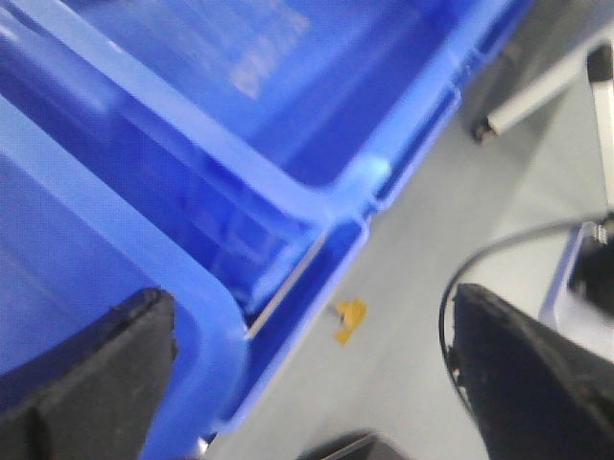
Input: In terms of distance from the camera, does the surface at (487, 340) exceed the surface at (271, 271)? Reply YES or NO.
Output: NO
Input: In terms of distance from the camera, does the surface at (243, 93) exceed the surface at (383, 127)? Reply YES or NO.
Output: YES
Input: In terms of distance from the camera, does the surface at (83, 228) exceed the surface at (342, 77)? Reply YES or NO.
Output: NO
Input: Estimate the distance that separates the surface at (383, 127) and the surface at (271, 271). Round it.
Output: approx. 4 inches
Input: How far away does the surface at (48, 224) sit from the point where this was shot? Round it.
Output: approx. 8 inches
